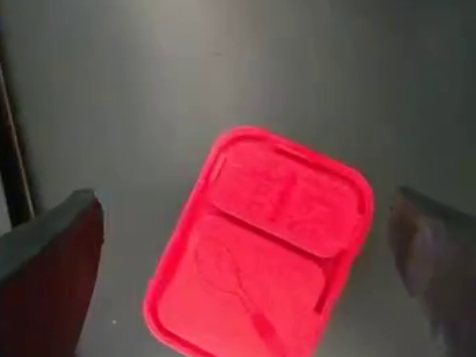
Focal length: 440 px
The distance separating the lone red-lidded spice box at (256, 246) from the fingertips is 11 millimeters.
